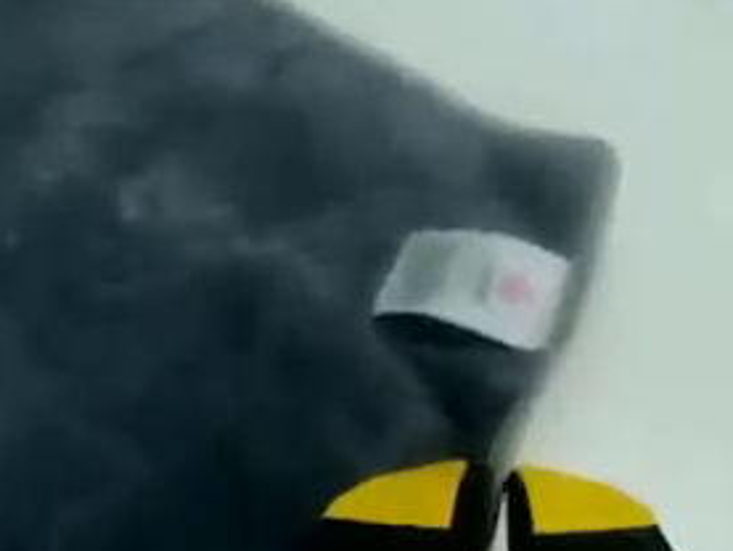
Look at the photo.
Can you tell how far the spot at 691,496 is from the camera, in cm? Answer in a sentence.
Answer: Along the camera's viewing axis, the spot at 691,496 is 13.7 cm out.
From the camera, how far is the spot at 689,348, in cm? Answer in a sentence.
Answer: In this image, the depth of the spot at 689,348 is roughly 16.9 cm.
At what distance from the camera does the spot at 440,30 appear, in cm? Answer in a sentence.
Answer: The depth of the spot at 440,30 is 25.8 cm.
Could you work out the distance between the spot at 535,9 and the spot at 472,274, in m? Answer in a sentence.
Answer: The real-world distance between the spot at 535,9 and the spot at 472,274 is approximately 0.222 m.
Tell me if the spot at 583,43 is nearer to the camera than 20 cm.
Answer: No
